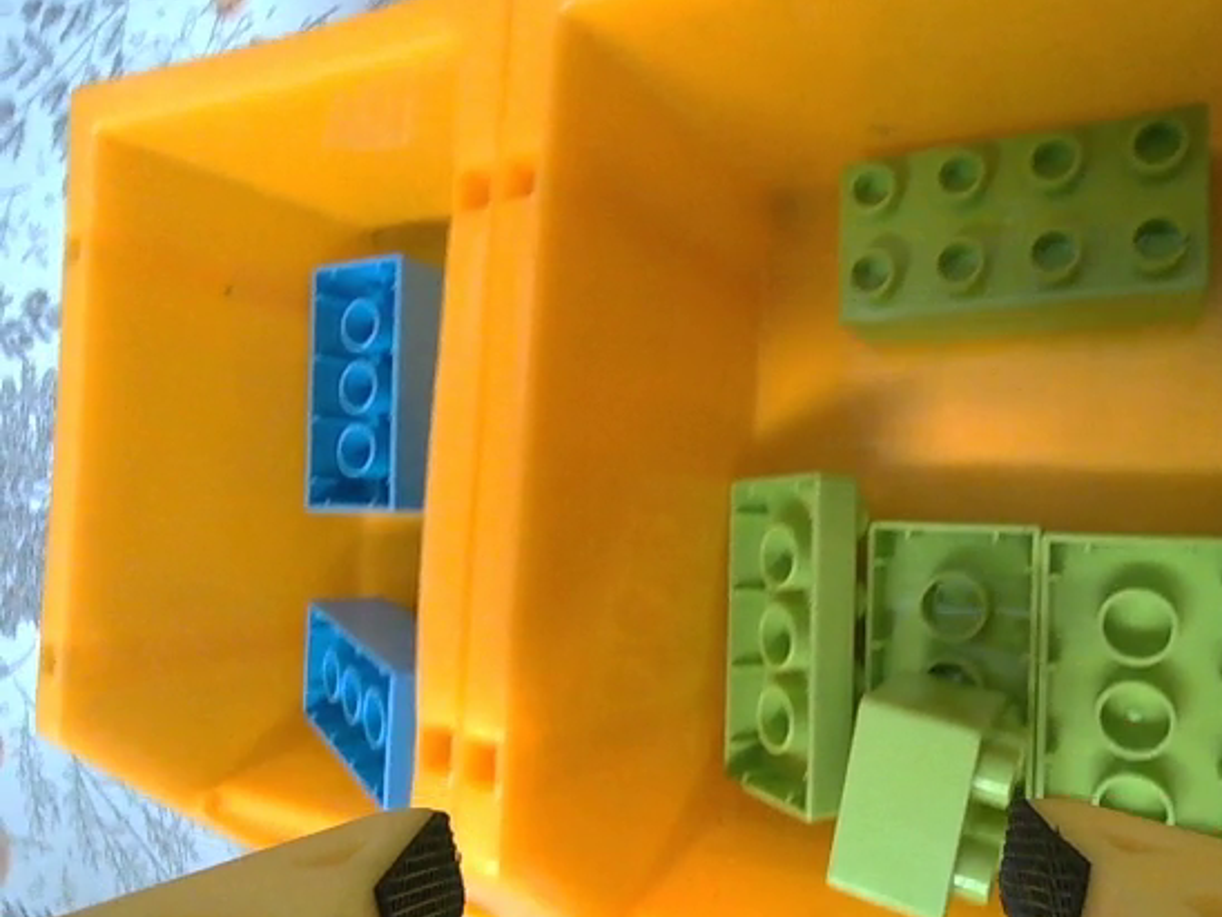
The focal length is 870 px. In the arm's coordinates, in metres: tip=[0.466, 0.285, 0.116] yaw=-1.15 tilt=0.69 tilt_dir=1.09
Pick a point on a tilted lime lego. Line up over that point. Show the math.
Tilted lime lego: pixel (910, 790)
Where the gripper would land: (871, 760)
Gap right in the image ≈ 0.006 m
Gap up in the image ≈ -0.005 m
Image right, in the arm's axes = (cos(yaw), sin(yaw)) = (cos(-1.15), sin(-1.15)) = (0.408, -0.913)
Image up, in the arm's axes = (-sin(yaw), cos(yaw)) = (0.913, 0.408)
Move = gap right * image right + gap up * image up = 0.006 * (0.408, -0.913) + (-0.005) * (0.913, 0.408) = (-0.002, -0.008) m
New position = tip + move = (0.466, 0.285) + (-0.002, -0.008) = (0.464, 0.277) m
Distance to move = sqrt((-0.002)^2 + (-0.008)^2) = 0.008 m
Lined up before moving (within 0.02 m)? 0.008 < 0.02, so yes
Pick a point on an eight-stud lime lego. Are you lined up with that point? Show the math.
Eight-stud lime lego: pixel (1029, 213)
Where the gripper would land: (871, 760)
Gap right in the image ≈ 0.025 m
Gap up in the image ≈ 0.092 m
Image right, in the arm's axes = (cos(yaw), sin(yaw)) = (cos(-1.15), sin(-1.15)) = (0.408, -0.913)
Image up, in the arm's axes = (-sin(yaw), cos(yaw)) = (0.913, 0.408)
Move = gap right * image right + gap up * image up = 0.025 * (0.408, -0.913) + 0.092 * (0.913, 0.408) = (0.094, 0.015) m
New position = tip + move = (0.466, 0.285) + (0.094, 0.015) = (0.560, 0.300) m
Distance to move = sqrt(0.094^2 + 0.015^2) = 0.095 m
Lined up (within 0.02 m)? 0.095 >= 0.02, so no
